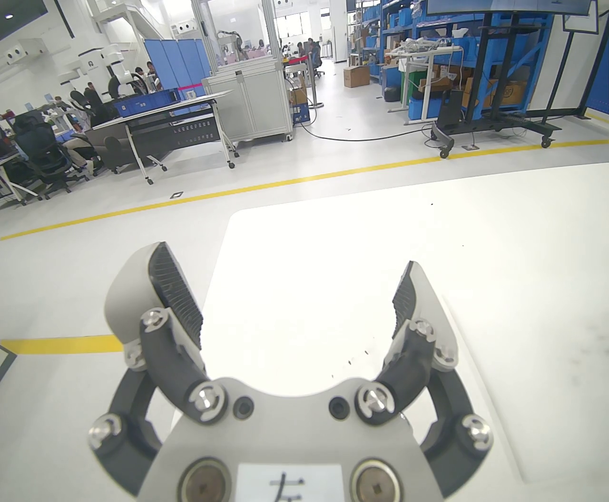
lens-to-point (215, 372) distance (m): 0.3
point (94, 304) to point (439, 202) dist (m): 1.9
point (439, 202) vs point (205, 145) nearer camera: point (439, 202)
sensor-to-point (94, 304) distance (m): 1.4
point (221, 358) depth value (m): 0.3
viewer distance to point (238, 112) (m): 2.6
